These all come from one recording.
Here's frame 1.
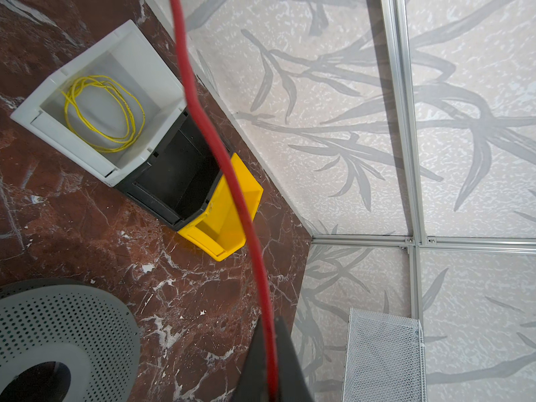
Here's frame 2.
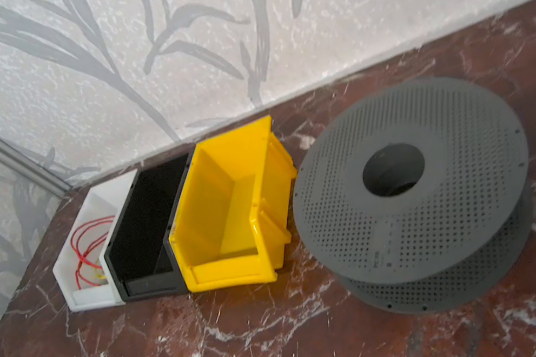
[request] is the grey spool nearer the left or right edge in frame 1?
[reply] left
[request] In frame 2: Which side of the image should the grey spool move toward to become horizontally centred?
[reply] left
